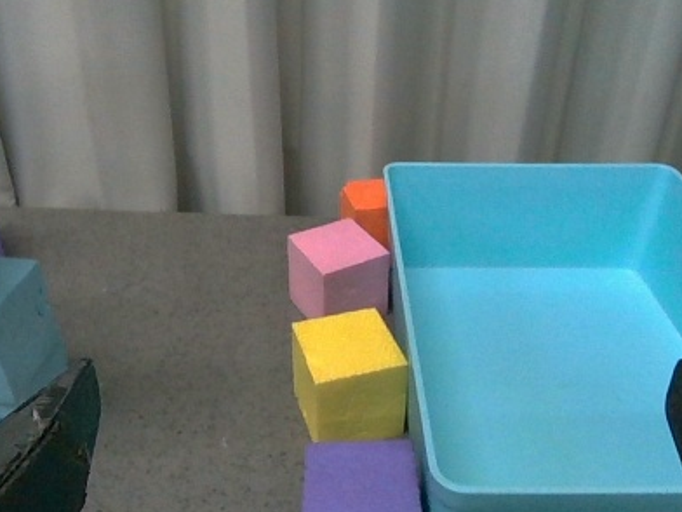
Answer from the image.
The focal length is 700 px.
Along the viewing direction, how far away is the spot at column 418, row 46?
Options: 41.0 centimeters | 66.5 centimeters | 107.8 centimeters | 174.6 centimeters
66.5 centimeters
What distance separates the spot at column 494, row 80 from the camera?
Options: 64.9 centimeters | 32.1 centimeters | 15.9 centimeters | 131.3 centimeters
64.9 centimeters
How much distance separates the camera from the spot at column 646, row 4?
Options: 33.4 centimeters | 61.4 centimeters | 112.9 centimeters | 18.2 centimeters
61.4 centimeters
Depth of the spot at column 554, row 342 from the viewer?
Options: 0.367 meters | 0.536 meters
0.536 meters
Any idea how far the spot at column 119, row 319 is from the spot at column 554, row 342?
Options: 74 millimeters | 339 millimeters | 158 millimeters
339 millimeters
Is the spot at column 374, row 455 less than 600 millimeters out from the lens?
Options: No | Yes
Yes
